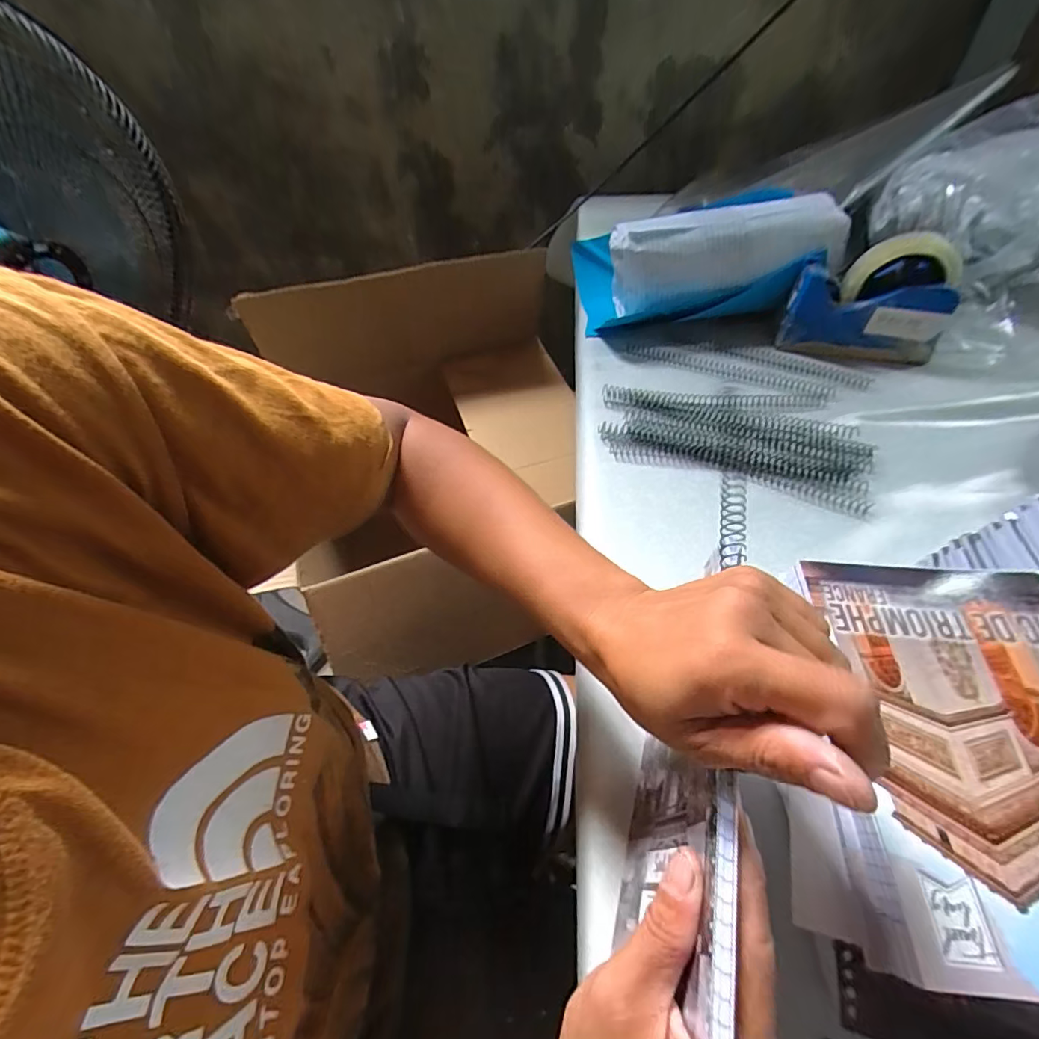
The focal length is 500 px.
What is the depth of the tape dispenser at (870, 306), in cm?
54.5
